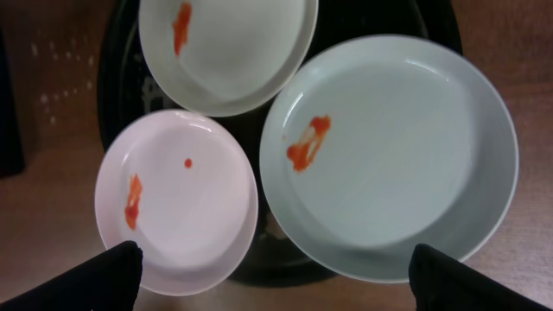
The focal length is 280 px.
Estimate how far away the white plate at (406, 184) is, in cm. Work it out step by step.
Actual span ~ 18.7 cm
Edges: (269, 201), (507, 112)
Apparent span = sqrt((507 - 269)**2 + (201 - 112)**2) = 254 px
Depth = focal length * actual span / apparent span = 280 * 18.7 / 254 = 20.6 cm
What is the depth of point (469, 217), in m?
0.198
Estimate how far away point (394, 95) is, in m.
0.223
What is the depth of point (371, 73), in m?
0.227
